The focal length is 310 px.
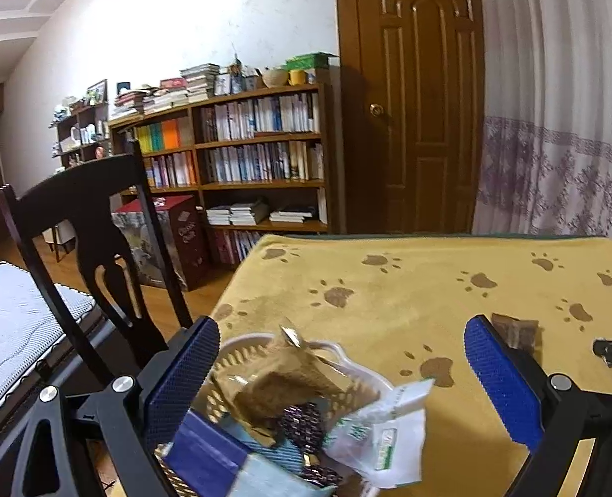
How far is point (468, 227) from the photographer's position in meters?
1.711

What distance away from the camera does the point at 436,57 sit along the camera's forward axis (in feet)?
4.415

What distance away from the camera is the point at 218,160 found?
1797 millimetres

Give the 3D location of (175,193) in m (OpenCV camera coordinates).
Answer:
(-0.894, -0.361, 1.937)

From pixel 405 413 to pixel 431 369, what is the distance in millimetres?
150

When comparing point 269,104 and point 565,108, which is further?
point 269,104

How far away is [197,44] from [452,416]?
2271 millimetres

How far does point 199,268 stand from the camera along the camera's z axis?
1931 mm

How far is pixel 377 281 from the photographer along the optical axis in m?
0.441

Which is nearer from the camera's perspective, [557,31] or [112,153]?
[557,31]

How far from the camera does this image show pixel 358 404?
0.226 m

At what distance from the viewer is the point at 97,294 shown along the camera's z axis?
57.8 cm

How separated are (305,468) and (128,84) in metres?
2.597

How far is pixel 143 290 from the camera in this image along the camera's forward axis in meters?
1.894

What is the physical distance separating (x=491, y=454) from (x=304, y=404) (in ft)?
0.575

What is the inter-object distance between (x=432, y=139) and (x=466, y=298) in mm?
1448

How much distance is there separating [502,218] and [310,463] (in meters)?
1.499

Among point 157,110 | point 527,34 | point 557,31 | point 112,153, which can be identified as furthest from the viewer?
point 112,153

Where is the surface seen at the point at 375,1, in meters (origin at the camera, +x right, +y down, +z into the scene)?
(0.350, -1.383, 1.281)

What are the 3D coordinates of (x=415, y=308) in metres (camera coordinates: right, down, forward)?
(0.143, 0.080, 0.382)

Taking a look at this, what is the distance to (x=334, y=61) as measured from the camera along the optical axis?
4.938 ft

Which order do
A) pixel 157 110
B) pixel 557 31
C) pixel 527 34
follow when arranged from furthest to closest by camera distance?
pixel 157 110, pixel 527 34, pixel 557 31

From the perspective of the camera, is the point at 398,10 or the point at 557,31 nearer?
the point at 557,31
